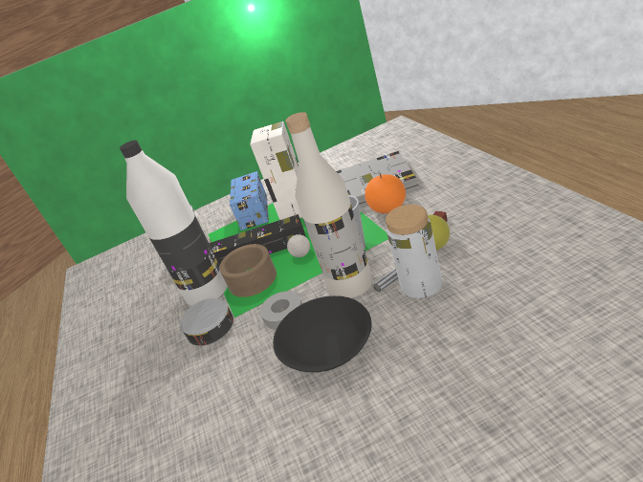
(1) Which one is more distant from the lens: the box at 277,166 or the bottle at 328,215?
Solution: It would be the box.
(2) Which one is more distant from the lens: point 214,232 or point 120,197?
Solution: It would be point 120,197.
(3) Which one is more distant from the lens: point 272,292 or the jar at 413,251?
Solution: It would be point 272,292.
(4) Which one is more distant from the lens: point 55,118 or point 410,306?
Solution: It would be point 55,118.
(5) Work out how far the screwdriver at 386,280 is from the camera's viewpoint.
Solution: About 801 millimetres from the camera.
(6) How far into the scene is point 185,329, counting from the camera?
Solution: It's 807 millimetres away.
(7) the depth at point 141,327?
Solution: Looks like 903 millimetres.
